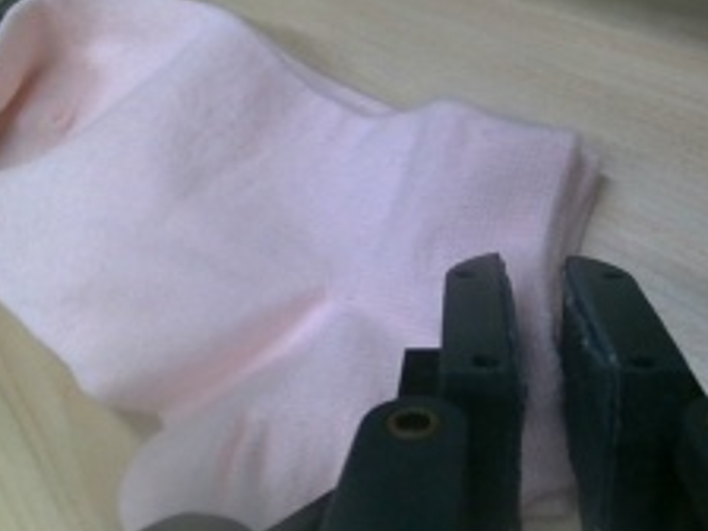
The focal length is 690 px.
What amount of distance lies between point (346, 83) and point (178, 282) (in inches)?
2.65

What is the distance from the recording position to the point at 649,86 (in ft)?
0.427

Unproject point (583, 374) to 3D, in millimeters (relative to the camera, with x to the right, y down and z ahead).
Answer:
(27, 13, 76)

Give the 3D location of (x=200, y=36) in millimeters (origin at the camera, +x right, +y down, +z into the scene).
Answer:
(-34, -53, 165)

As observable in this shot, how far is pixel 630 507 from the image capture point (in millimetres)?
68

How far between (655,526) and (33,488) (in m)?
0.131

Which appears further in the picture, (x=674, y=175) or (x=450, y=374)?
(x=674, y=175)

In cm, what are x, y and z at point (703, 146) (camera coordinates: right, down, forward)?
(6.5, -2.2, 11.9)

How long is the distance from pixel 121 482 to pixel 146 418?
0.012 m

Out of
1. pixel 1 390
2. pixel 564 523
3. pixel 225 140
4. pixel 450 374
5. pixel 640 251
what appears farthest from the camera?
pixel 1 390

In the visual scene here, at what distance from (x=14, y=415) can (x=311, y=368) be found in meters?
0.090

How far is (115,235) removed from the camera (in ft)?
0.461

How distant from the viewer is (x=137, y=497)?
11.4 centimetres

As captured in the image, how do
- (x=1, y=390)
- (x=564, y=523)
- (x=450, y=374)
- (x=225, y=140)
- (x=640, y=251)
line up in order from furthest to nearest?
(x=1, y=390)
(x=225, y=140)
(x=640, y=251)
(x=564, y=523)
(x=450, y=374)

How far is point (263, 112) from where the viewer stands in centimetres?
15.3

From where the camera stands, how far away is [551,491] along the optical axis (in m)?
0.084

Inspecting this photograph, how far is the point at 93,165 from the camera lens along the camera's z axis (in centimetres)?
15.5

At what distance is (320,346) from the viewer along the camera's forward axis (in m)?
0.112

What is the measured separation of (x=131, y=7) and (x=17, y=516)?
4.60 inches

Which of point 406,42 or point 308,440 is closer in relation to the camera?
point 308,440

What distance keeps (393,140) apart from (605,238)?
43mm

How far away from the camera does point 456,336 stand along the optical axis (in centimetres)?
7.7

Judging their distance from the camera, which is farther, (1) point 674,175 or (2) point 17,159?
(2) point 17,159
